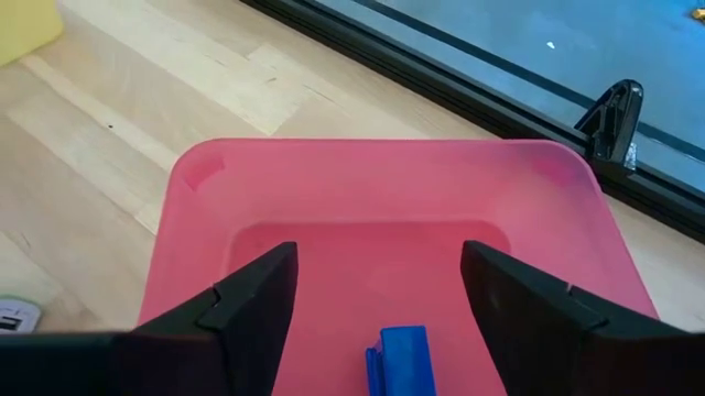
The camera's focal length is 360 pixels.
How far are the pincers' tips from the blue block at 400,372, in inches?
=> 1.6 inches.
